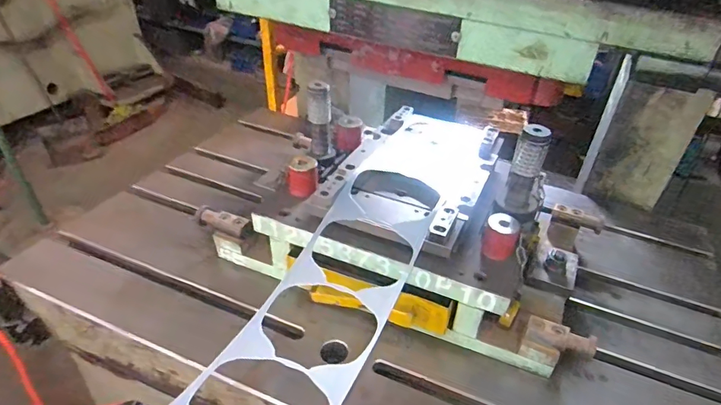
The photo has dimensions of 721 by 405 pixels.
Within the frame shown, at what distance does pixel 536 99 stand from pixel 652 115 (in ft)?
1.880

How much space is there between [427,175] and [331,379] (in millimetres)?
400

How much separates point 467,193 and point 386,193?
13.4 cm

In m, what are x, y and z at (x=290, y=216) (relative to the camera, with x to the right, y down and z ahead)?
(-0.114, 0.025, 0.774)

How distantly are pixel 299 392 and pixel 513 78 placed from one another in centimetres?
50.1

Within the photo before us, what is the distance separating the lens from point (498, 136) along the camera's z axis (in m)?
0.898

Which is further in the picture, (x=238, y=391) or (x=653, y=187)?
(x=653, y=187)

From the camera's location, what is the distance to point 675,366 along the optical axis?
2.287 ft

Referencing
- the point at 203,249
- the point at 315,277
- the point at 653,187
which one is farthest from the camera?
the point at 653,187

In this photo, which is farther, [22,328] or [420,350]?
[22,328]

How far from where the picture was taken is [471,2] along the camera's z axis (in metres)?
0.453

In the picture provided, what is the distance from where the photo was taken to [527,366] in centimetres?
68.0

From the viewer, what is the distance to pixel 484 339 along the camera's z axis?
755mm

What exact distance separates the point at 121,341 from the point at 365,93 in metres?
0.982

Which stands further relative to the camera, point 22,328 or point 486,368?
point 22,328

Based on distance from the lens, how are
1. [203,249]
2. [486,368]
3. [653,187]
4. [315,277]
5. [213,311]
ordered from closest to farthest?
[315,277] < [486,368] < [213,311] < [203,249] < [653,187]

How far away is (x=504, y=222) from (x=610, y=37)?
33.4 cm

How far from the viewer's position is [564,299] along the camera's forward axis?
77.3cm

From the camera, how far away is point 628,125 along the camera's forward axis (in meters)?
0.976

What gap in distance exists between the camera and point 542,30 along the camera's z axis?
436 mm

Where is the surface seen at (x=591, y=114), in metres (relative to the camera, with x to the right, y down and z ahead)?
(0.823, -0.309, 1.572)

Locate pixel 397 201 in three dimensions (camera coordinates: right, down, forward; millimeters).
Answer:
(62, 0, 730)

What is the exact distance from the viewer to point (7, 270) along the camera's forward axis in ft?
2.814
